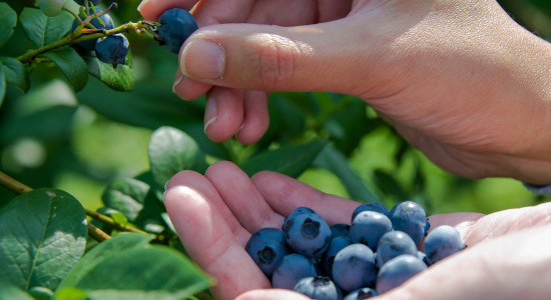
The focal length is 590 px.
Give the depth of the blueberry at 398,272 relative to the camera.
193mm

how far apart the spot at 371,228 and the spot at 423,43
95mm

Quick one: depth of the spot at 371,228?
223mm

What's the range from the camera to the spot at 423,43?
267mm

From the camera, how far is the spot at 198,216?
209mm

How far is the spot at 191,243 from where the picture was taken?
207mm

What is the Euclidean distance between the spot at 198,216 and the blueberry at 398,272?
71mm

